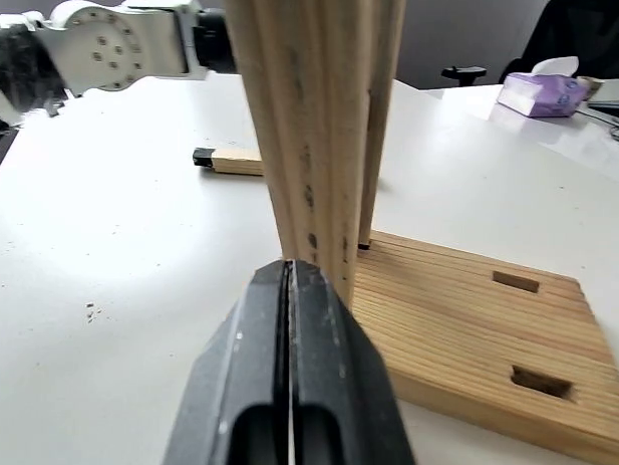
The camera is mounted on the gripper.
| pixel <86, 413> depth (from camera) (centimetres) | 16.8 |
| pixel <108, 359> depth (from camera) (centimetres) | 19.4 |
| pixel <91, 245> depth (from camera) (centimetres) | 27.6 |
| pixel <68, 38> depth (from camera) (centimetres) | 23.1 |
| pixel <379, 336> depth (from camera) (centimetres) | 19.7 |
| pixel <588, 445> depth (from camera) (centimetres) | 16.3 |
